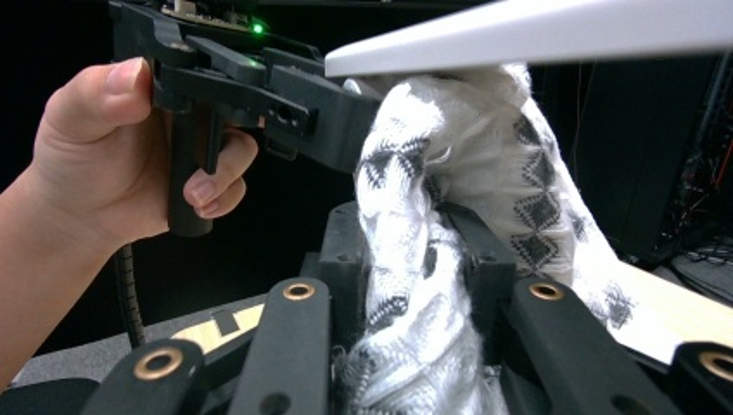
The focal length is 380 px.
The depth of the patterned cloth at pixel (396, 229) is 79 mm.
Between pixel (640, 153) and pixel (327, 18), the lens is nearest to pixel (327, 18).
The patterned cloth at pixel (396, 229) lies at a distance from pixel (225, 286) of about 1257 mm.
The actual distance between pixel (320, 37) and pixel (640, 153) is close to 1291 mm.
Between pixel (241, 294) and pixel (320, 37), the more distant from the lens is pixel (241, 294).
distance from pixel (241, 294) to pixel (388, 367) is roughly 1289 mm
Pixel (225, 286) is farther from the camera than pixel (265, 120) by 1094 mm.
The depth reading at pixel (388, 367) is 66 mm.
